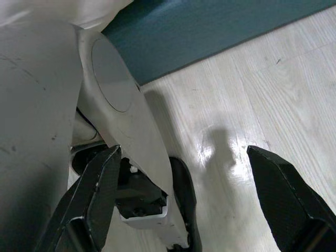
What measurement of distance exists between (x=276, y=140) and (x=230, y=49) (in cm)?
23.8

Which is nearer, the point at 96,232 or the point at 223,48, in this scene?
the point at 96,232

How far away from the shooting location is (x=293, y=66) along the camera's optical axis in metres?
0.48

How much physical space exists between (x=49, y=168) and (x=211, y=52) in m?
0.47

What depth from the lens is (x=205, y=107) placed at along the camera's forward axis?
512mm

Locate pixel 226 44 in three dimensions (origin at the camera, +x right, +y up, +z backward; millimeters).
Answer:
(132, 178, -480)

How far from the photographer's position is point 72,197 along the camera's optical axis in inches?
2.83

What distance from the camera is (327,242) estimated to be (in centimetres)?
6.7

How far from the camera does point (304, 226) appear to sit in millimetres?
68

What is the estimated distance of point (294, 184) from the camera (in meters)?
0.08

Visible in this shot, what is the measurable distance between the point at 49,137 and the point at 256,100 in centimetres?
47.0

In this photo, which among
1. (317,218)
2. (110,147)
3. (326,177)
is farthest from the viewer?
(326,177)

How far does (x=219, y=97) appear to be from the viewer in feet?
1.67

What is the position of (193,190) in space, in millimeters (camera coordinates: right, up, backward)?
(59, -154, -489)

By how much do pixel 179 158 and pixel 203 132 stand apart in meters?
0.08

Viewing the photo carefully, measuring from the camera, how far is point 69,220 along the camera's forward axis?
6.5cm

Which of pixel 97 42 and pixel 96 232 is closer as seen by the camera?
pixel 96 232
